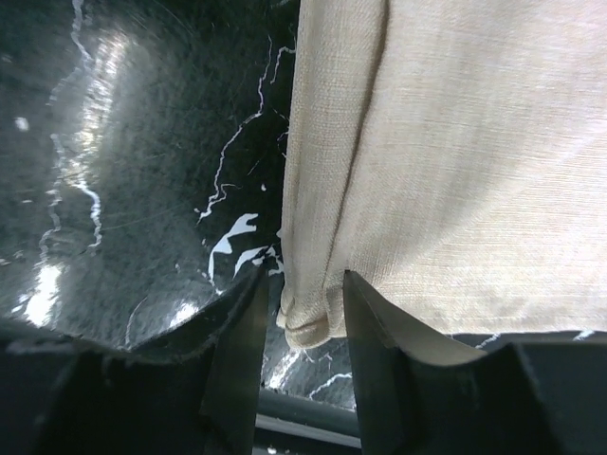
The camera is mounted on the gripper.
Q: Let me know the depth of pixel [123, 115].
A: Looking through the camera, pixel [123, 115] is about 11.8 centimetres away.
Q: How far does the camera sit from pixel [379, 275]?
A: The distance from the camera to pixel [379, 275] comes out to 15.3 centimetres.
Q: Which is the far one, pixel [514, 135] or pixel [511, 247]?
A: Ranking pixel [514, 135] and pixel [511, 247] by depth, the farther comes out as pixel [511, 247].
Q: How far is pixel [433, 92] from me, looking through this camera?
A: The distance between the lens and pixel [433, 92] is 12.3 centimetres.
Q: How far from the camera would you say pixel [451, 94] is?
A: From where the picture was taken, pixel [451, 94] is about 12.4 centimetres away.
Q: need distance pixel [511, 247] to pixel [137, 65]
A: A string stretched from pixel [511, 247] to pixel [137, 65] would measure 15.8 centimetres.
Q: Is pixel [137, 65] out past 20 centimetres from the camera? (yes/no)
A: No.
Q: How much is the distance from pixel [379, 275] to pixel [514, 135]?
A: Straight-line distance, pixel [379, 275] to pixel [514, 135]: 7.2 centimetres.
